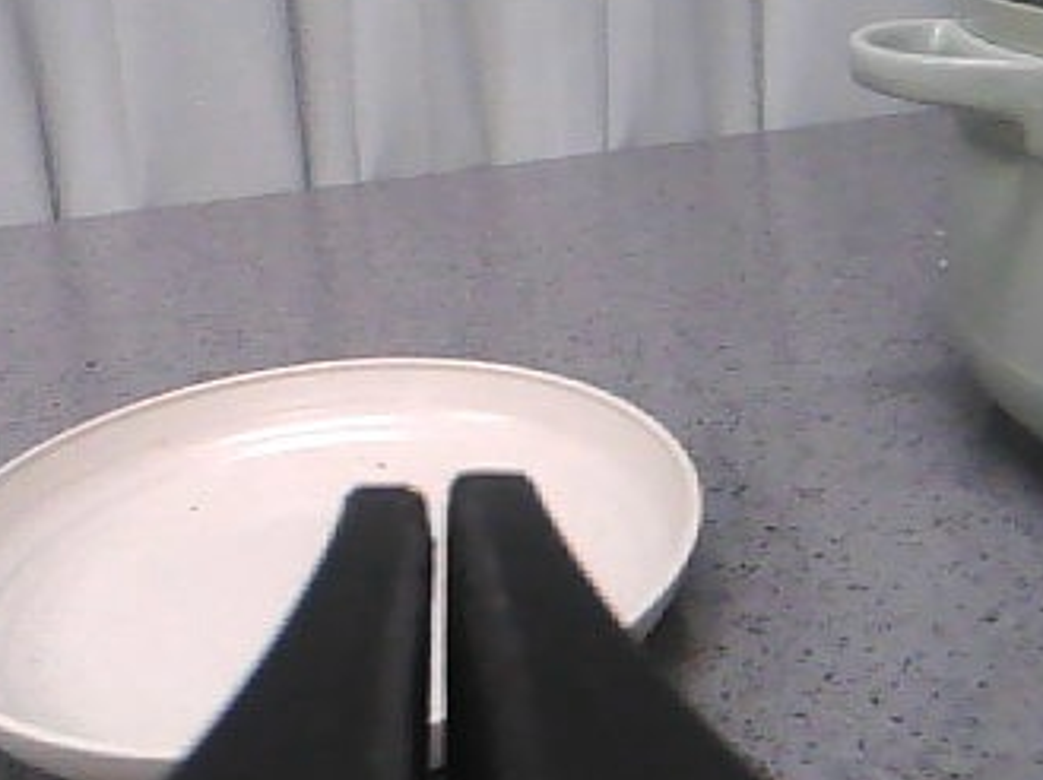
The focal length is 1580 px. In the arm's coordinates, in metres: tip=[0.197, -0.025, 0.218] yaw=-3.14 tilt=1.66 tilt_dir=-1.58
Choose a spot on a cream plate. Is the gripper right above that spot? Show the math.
Cream plate: pixel (103, 559)
Going straight down, the gripper lands: below the image
Offset right in the image ~ -0.099 m
Offset up in the image ~ 0.270 m
Image right, in the arm's axes = (cos(yaw), sin(yaw)) = (cos(-3.14), sin(-3.14)) = (-1.000, -0.002)
Image up, in the arm's axes = (-sin(yaw), cos(yaw)) = (0.002, -1.000)
Move = offset right * image right + offset up * image up = -0.099 * (-1.000, -0.002) + 0.270 * (0.002, -1.000) = (0.100, -0.270) m
Goal = tip + move = (0.197, -0.025) + (0.100, -0.270) = (0.297, -0.295) m
Distance to move = sqrt(0.100**2 + (-0.270)**2) = 0.288 m
Lined up (within 0.02 m)? 0.288 >= 0.02, so no
